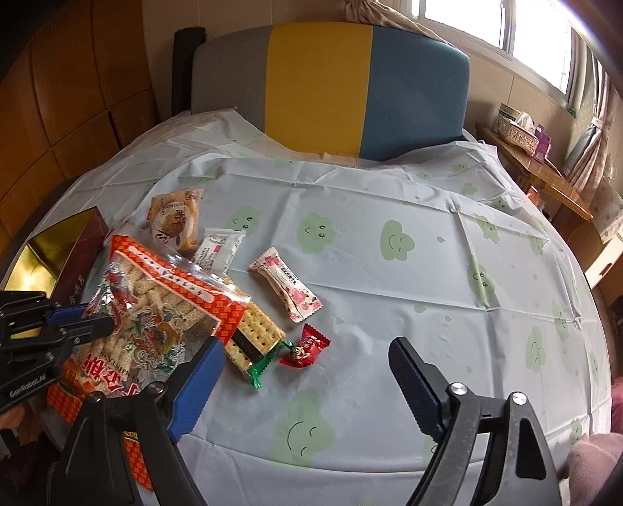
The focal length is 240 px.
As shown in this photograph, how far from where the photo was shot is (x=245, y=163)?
377mm

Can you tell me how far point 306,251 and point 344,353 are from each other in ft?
0.39

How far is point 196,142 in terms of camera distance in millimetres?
473

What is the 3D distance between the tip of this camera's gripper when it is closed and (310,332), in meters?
0.07

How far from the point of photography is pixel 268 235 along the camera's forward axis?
0.27 metres

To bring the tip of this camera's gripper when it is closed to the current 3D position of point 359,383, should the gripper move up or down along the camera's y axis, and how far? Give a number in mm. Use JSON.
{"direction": "down", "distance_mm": 54}

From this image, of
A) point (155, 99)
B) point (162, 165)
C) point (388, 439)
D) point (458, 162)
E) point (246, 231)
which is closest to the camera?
point (388, 439)

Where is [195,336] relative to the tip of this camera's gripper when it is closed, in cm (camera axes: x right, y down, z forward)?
(-7.9, 0.9, 2.3)

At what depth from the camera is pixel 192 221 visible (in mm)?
238

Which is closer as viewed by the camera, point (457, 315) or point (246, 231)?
point (457, 315)

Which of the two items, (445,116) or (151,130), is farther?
(151,130)

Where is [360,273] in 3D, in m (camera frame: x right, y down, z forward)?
(0.057, 0.002, 0.245)

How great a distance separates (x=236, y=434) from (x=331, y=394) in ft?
0.27

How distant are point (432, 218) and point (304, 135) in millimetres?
676

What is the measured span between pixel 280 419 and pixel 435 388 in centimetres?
13.1

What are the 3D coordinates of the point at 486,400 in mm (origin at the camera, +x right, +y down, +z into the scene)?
(64, 46, 57)

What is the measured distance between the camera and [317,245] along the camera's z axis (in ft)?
0.88

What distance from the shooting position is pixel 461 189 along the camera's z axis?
50.0 cm

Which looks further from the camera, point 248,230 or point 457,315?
point 248,230

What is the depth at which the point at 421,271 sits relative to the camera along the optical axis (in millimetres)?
247

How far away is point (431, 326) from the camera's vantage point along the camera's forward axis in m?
0.21

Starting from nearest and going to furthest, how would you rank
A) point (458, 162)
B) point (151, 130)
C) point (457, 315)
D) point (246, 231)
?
point (457, 315)
point (246, 231)
point (458, 162)
point (151, 130)

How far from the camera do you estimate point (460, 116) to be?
583 mm

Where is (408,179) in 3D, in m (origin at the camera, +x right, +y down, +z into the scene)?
(0.275, -0.249, 0.568)

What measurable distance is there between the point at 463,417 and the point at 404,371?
0.04 meters

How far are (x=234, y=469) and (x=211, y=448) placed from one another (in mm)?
24

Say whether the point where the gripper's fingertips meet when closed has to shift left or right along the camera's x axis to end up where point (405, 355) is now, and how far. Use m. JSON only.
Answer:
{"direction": "right", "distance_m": 0.041}
